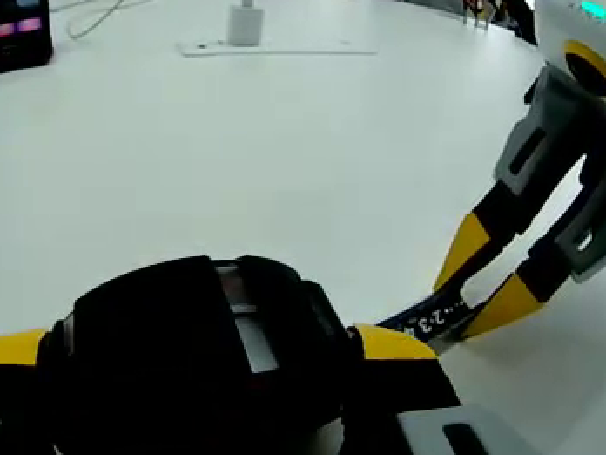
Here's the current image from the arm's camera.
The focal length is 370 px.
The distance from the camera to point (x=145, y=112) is 29 cm.
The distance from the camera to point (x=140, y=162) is 24 cm.
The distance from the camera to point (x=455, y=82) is 52 cm.
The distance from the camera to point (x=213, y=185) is 24 cm.
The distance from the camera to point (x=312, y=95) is 37 cm.
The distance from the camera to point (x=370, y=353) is 10 cm.
